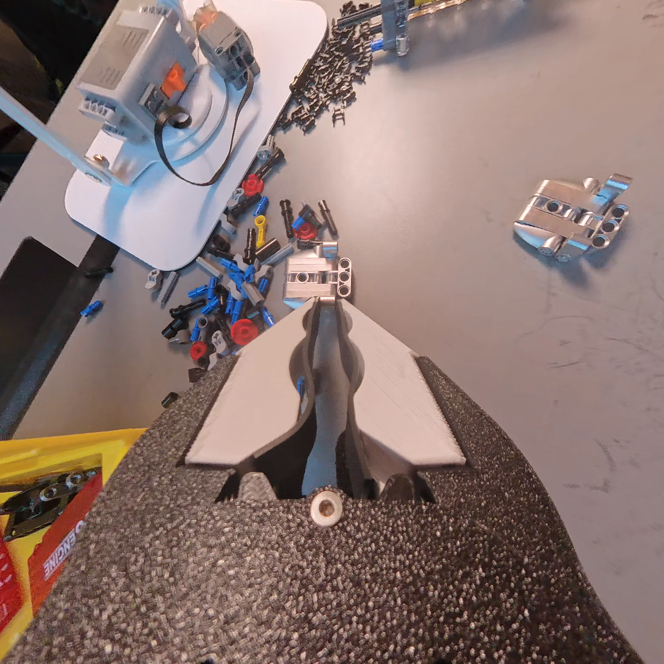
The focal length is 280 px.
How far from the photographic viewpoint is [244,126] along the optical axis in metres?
0.202

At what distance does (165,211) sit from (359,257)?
0.154m

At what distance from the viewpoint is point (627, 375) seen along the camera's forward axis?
0.400 feet

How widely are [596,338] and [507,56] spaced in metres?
0.169

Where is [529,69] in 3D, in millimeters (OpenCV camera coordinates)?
(112, -150, 159)

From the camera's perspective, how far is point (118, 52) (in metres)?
0.190

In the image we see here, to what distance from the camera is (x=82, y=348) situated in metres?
0.212

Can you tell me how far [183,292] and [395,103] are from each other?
0.615 feet

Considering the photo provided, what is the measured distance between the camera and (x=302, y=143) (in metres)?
0.192

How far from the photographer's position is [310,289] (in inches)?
6.20

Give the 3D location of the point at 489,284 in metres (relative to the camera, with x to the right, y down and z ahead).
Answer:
(0.081, -0.024, 0.144)

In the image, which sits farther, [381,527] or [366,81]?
[366,81]

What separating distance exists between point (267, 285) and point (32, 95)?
8.376 ft

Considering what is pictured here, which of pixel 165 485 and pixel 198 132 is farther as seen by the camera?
pixel 198 132

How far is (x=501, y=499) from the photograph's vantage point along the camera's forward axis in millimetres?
57

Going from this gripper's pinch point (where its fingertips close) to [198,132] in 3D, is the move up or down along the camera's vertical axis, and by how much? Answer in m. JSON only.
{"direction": "up", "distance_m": 0.134}

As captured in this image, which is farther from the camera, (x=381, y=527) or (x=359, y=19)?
(x=359, y=19)

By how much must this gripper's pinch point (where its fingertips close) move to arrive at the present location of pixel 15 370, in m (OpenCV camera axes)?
(-0.258, 0.046, 0.074)

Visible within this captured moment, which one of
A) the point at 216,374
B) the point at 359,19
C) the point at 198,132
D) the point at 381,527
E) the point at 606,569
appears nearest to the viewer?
the point at 381,527

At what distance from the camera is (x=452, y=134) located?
16.4 cm

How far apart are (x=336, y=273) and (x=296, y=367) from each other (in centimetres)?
8.0

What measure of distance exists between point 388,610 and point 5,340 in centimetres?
34.8

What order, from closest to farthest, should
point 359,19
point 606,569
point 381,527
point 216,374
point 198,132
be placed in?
point 381,527 → point 216,374 → point 606,569 → point 359,19 → point 198,132

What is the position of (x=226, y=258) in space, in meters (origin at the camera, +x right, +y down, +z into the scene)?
(-0.071, -0.049, 0.187)

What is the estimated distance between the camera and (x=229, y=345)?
0.564ft

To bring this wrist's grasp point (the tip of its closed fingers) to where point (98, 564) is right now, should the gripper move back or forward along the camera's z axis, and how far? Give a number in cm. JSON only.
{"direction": "back", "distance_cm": 10.5}

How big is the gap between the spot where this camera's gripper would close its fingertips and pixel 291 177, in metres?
0.101
